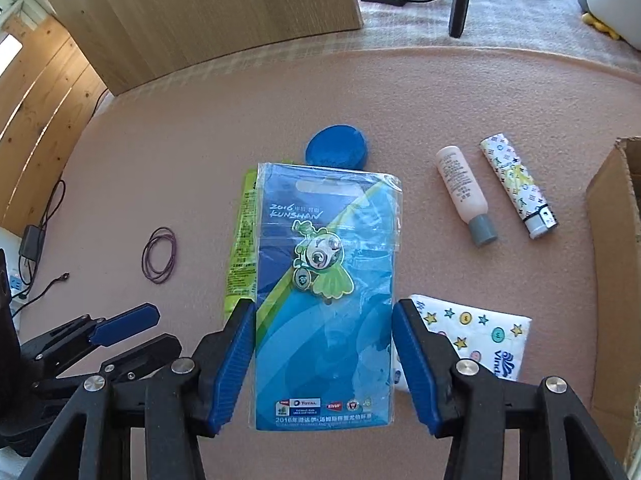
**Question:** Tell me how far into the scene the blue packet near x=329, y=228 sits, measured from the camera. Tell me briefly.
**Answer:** From the lens, the blue packet near x=329, y=228 is about 12.0 cm away.

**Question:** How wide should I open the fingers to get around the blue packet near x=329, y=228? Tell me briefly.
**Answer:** Side to side, the width of the blue packet near x=329, y=228 is about 5.1 cm.

